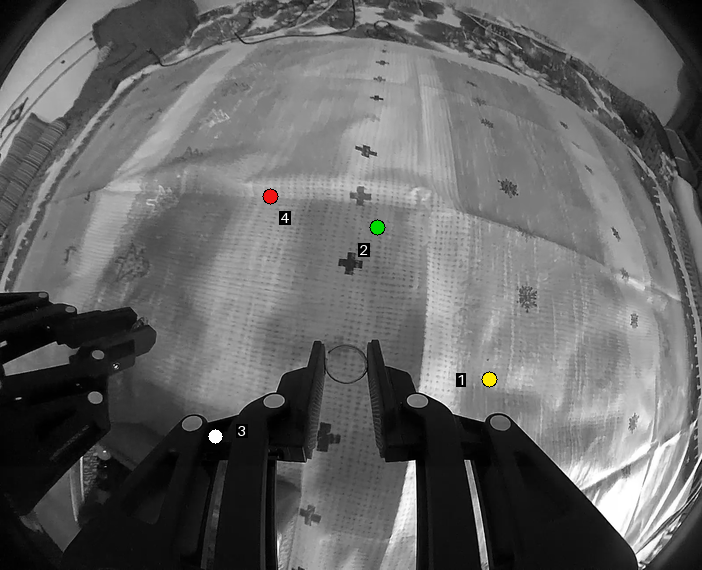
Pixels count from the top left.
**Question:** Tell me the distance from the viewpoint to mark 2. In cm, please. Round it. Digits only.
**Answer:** 19

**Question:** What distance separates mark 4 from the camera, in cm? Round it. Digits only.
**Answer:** 21

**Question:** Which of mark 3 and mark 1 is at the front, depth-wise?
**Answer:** mark 3

